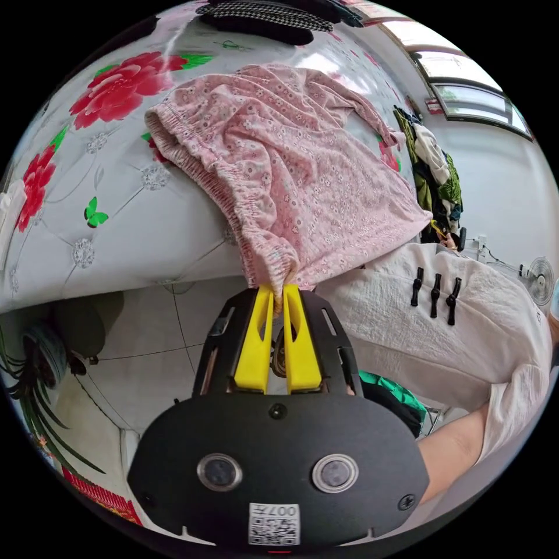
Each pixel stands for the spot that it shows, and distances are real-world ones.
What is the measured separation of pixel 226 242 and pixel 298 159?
0.574ft

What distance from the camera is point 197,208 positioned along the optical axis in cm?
18.0

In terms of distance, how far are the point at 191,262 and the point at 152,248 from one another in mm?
56

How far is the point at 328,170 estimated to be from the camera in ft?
0.88

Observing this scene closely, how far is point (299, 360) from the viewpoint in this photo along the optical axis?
0.231 feet

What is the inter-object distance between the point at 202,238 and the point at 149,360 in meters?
1.23

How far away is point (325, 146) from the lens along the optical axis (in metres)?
0.26

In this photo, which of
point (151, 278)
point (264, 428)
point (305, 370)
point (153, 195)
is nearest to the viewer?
point (264, 428)

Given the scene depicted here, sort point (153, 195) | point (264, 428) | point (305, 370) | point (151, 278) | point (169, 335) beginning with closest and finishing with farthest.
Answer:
point (264, 428)
point (305, 370)
point (153, 195)
point (151, 278)
point (169, 335)

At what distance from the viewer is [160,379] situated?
91.6cm

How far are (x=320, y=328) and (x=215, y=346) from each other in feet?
0.18

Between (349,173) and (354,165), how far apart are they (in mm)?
41

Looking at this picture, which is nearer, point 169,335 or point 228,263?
point 228,263

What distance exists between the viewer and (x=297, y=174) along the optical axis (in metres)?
0.23

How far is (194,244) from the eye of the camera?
0.625ft

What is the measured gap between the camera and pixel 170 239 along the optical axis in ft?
0.56

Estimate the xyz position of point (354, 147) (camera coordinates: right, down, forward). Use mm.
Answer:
(186, -345, 303)

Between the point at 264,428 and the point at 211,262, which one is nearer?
the point at 264,428

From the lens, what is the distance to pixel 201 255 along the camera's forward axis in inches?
7.96

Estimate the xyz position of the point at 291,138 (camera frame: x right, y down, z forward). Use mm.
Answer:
(17, -239, 208)

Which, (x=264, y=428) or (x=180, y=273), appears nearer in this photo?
(x=264, y=428)

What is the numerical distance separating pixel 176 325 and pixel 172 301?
0.533 ft

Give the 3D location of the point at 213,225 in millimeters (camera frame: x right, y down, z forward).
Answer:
(-89, -77, 197)
